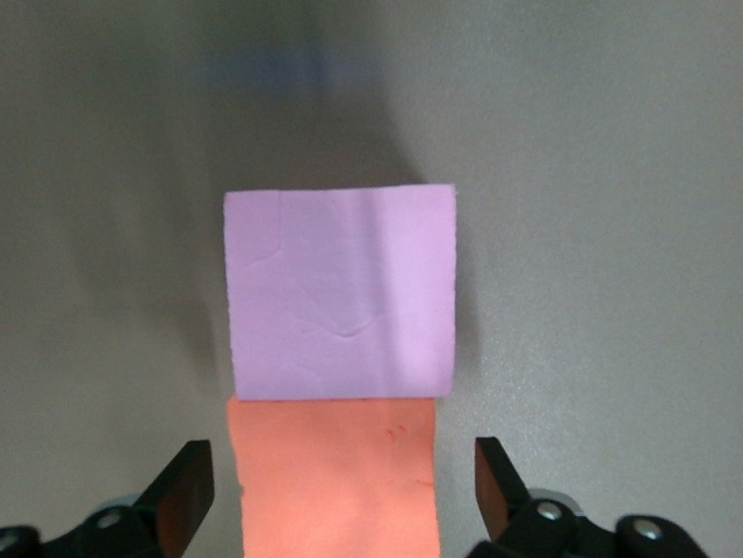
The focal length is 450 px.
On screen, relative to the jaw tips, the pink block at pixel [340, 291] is higher.
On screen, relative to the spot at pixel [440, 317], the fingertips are lower.
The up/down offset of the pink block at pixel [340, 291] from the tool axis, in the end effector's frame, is 61 mm up.
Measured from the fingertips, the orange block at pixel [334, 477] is 32 mm away.
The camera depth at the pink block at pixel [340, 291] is 125 mm.
